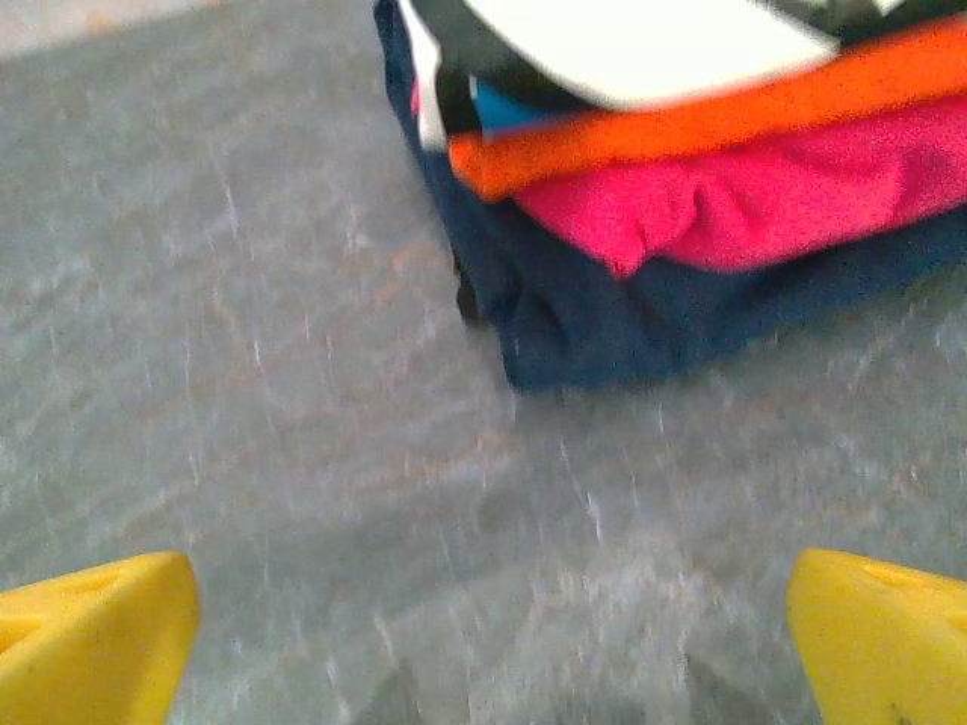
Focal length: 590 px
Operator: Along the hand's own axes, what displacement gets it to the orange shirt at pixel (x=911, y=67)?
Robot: right: 3.5 in; up: 2.9 in; forward: 2.8 in
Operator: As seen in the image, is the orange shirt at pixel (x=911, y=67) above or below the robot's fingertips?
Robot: above
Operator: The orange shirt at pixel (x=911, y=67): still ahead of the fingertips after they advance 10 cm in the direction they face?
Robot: no
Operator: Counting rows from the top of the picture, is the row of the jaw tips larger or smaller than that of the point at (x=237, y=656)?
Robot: smaller
